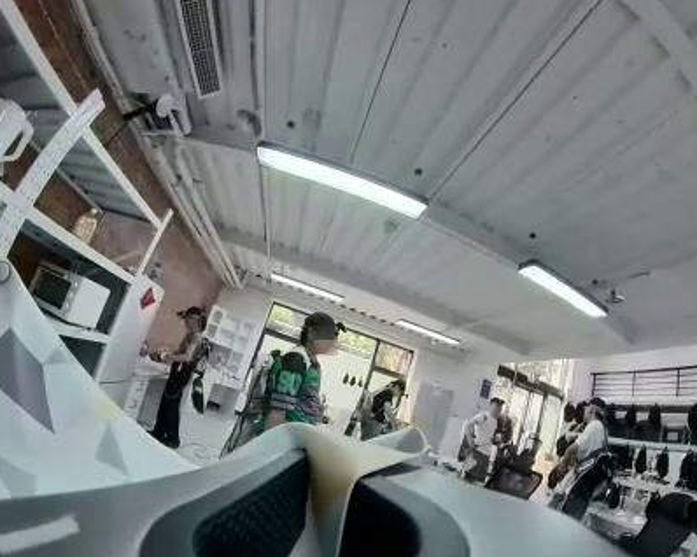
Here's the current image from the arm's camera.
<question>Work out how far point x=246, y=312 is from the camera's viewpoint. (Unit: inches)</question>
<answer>188.6</answer>
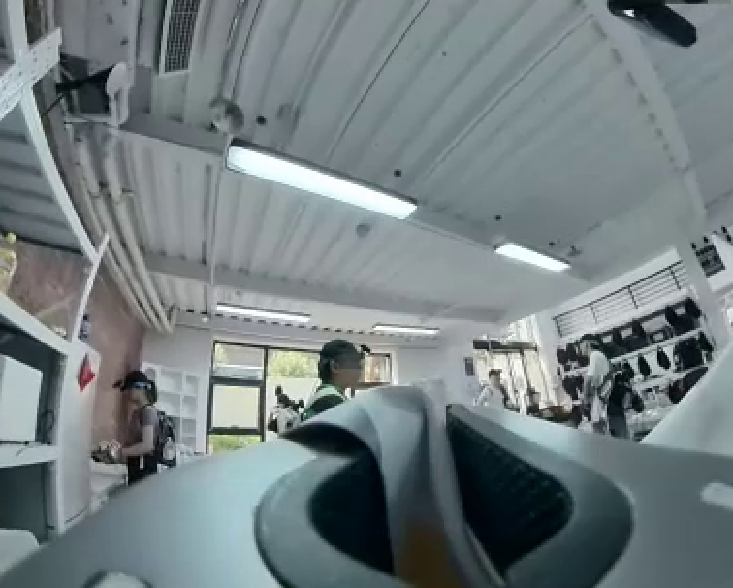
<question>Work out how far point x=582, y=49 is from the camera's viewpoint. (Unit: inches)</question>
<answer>40.9</answer>
